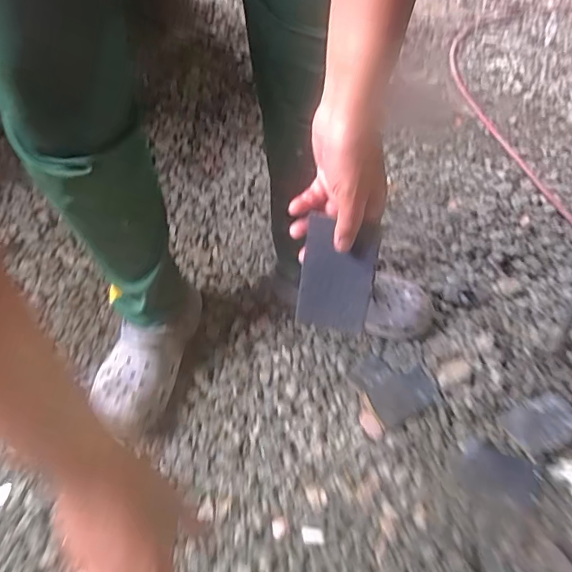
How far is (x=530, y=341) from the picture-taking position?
83.3 centimetres

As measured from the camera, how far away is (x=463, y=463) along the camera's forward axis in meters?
0.716

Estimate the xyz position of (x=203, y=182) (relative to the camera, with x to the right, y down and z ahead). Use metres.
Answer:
(-0.186, -0.232, 1.088)

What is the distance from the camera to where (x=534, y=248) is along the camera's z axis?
3.125 ft

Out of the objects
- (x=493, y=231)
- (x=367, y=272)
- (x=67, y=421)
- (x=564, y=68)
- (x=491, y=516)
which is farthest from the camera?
(x=564, y=68)

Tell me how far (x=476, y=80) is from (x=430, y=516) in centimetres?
112.5

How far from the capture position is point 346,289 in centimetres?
47.5

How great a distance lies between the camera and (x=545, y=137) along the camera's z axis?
116.6 cm

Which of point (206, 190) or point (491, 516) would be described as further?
point (206, 190)

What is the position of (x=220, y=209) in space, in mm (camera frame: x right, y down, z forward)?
(-140, -164, 1040)

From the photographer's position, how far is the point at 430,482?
0.701 m

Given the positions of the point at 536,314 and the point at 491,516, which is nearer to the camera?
the point at 491,516

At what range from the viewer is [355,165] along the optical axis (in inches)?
16.07

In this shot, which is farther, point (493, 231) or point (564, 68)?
point (564, 68)

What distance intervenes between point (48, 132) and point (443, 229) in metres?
0.761

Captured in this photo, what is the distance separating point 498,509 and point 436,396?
0.176m

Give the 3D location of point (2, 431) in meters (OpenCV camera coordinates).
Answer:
(-0.151, 0.078, 0.259)

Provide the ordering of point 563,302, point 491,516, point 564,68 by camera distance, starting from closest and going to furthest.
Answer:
point 491,516
point 563,302
point 564,68

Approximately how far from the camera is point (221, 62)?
4.513 ft

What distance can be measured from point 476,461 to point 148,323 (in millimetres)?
535

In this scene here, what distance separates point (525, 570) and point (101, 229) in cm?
70.6

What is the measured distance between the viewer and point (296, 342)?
0.847 m

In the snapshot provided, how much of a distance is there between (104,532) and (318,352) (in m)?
0.556
